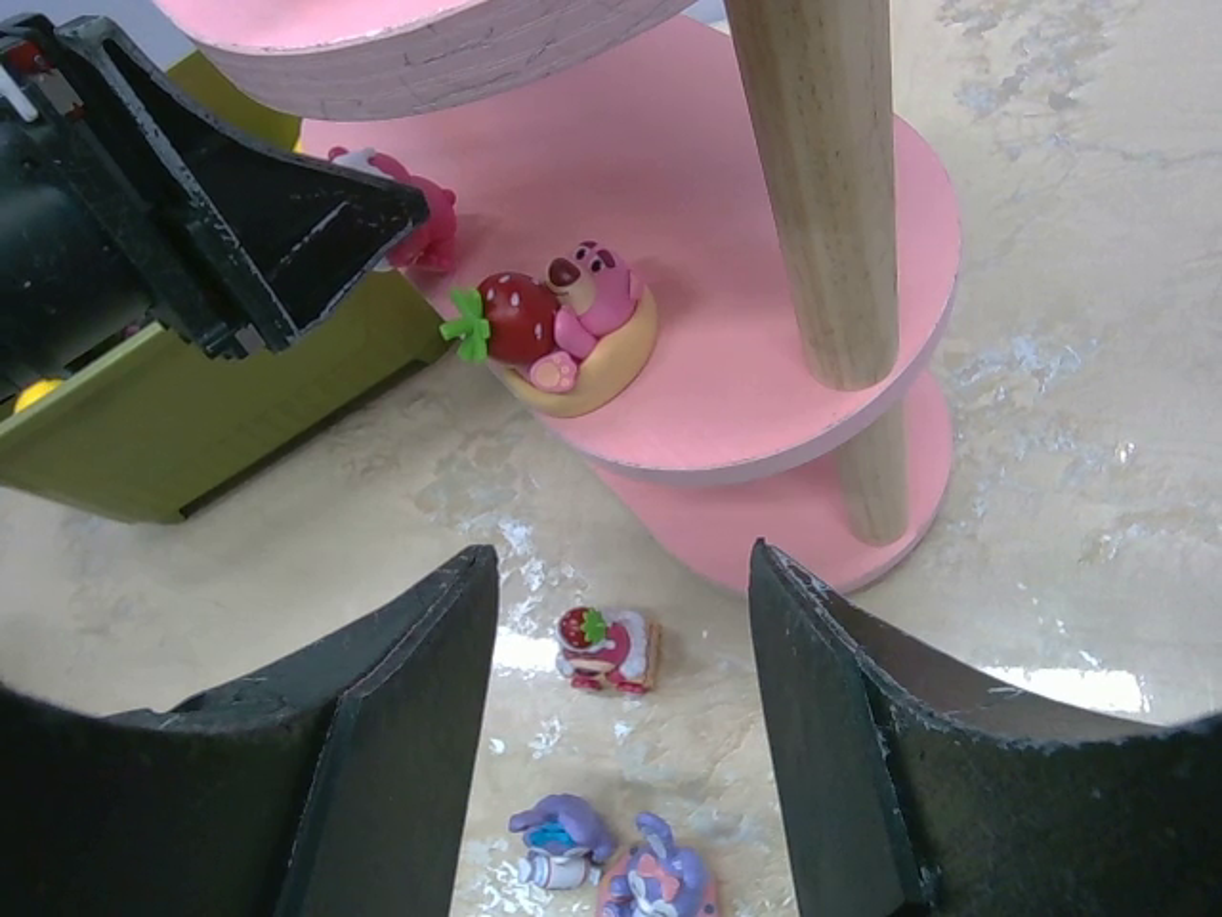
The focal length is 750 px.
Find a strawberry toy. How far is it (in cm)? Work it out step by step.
Pixel: (506, 316)
Endpoints: (460, 314), (555, 323)
Apparent span = √((555 - 460)² + (323 - 314)²) = 95 px
True span ≈ 3.0 cm
Depth = focal length · true span / apparent span = 750 · 3.0 / 95 = 23.7 cm
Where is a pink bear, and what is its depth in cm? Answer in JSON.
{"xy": [600, 291], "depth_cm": 25.2}
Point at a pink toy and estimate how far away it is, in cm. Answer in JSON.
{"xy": [426, 249], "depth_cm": 31.7}
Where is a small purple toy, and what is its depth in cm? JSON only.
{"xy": [569, 841], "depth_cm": 35.1}
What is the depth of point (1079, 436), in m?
0.399
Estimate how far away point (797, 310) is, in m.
0.218
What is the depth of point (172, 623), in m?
0.563
